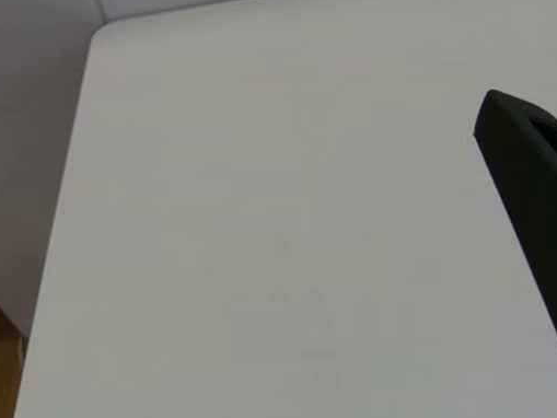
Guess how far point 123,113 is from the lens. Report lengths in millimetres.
Around 688 mm.

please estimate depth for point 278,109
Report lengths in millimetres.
Around 660 mm.

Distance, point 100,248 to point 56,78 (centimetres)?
Around 34.8 cm.

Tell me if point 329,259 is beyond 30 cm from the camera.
Yes.

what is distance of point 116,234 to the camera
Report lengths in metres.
Around 0.599 m.

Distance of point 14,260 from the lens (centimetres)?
Around 118.7 cm.

